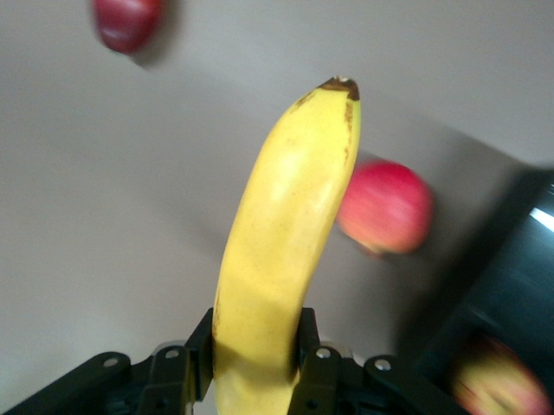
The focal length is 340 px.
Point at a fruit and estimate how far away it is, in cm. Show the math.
Position in the image: (127, 23)
Endpoints: (96, 26), (157, 26)
Size in pixels = 157 - 96 = 61 px
True size ~ 5.6 cm
Depth = focal length * true size / size in pixels = 340 * 5.6 / 61 = 31.2 cm
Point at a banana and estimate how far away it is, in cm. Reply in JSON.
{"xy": [300, 173], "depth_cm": 10.5}
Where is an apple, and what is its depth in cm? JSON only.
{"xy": [491, 380], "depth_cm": 27.7}
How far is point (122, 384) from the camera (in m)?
0.105
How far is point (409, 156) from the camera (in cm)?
31.9
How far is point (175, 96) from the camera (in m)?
0.363
